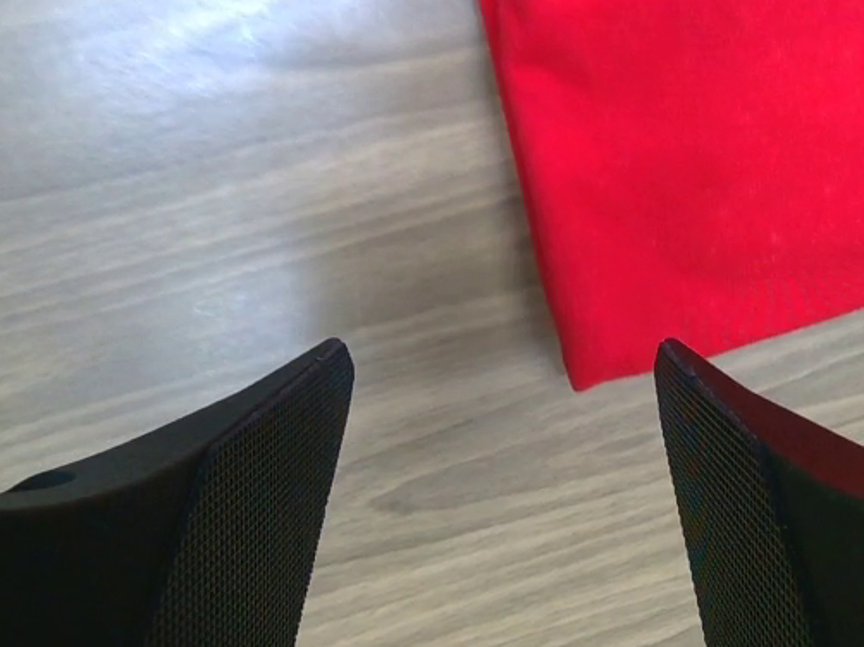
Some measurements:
fingertips to the red cloth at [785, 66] (cm): 11
